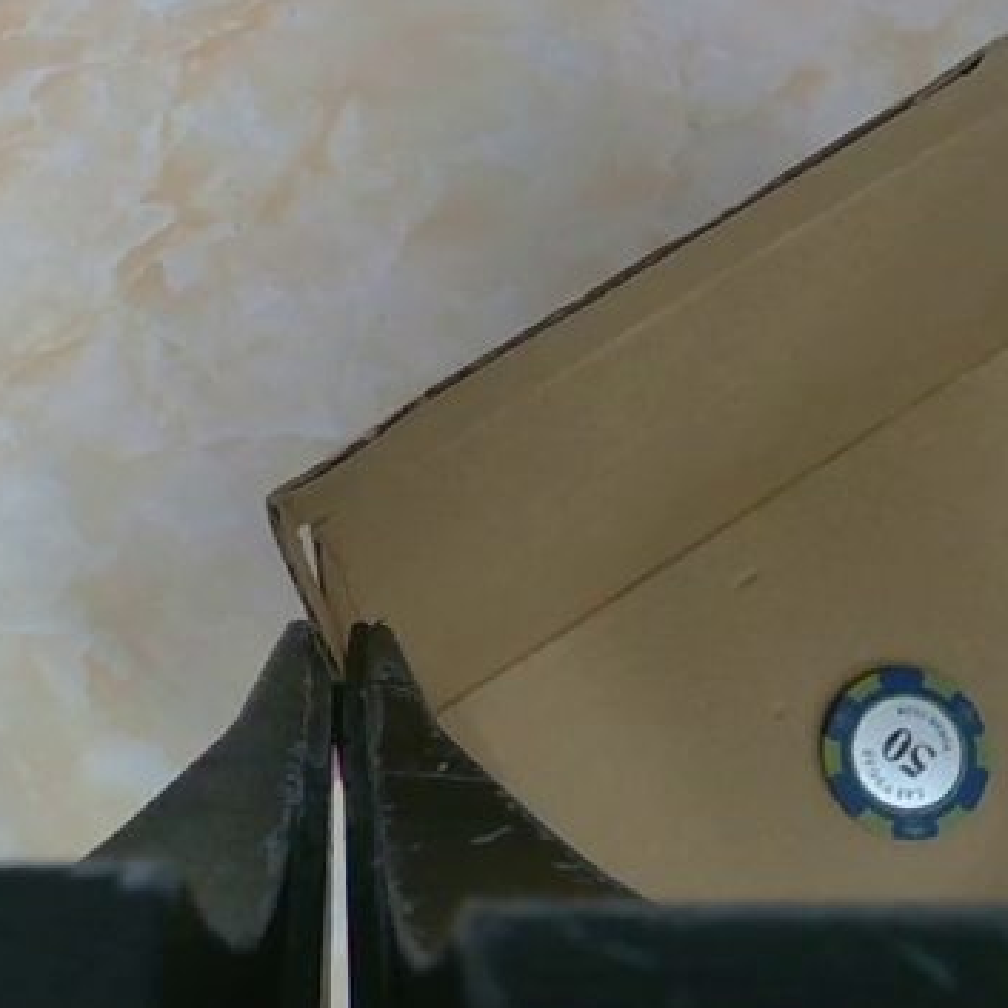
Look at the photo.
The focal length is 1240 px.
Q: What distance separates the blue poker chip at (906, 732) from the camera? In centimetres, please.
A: ~28.7 centimetres
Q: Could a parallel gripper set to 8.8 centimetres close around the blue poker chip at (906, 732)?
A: Yes
